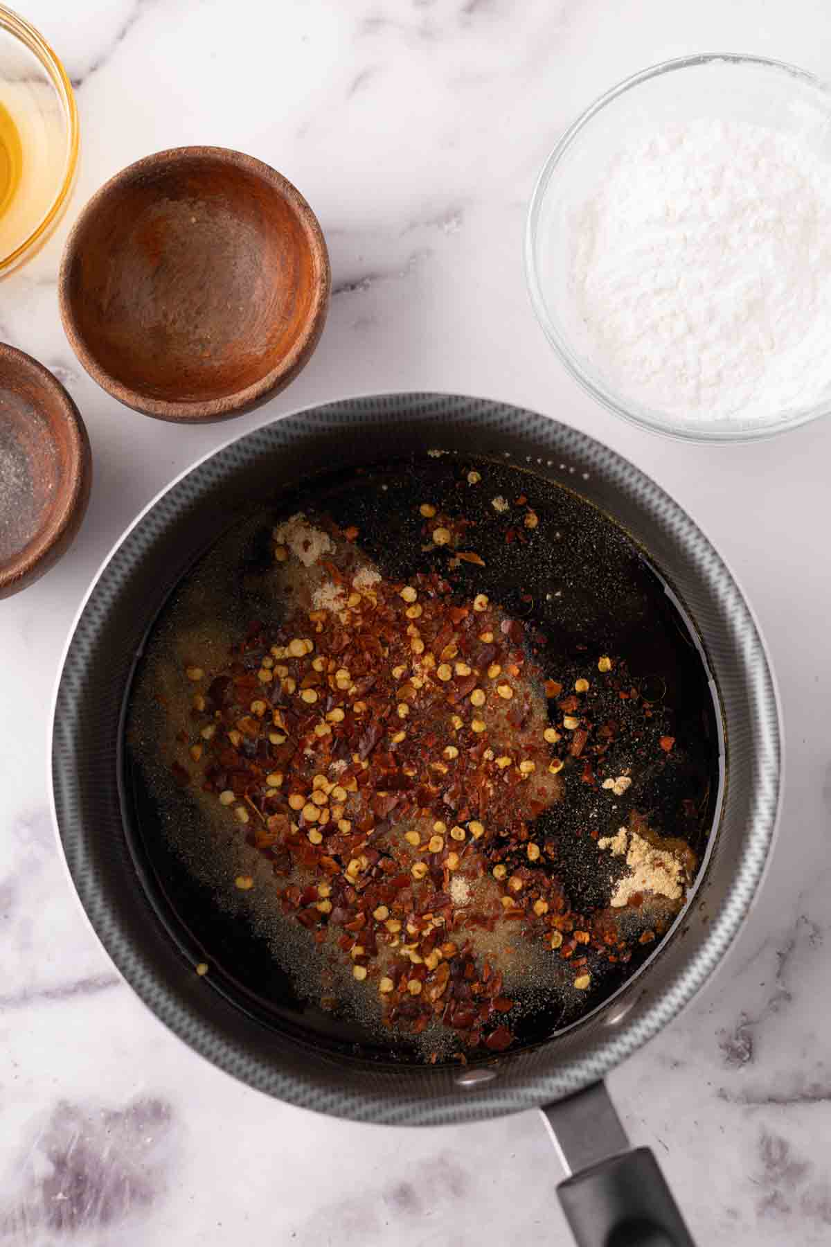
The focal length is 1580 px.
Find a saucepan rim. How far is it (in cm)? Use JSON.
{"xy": [627, 1030], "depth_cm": 43.2}
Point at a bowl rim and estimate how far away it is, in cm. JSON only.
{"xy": [274, 373], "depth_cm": 44.6}
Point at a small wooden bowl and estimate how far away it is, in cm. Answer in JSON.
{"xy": [196, 285], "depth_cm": 47.6}
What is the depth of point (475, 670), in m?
0.475
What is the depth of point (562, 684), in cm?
47.7
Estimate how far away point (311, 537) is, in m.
0.479
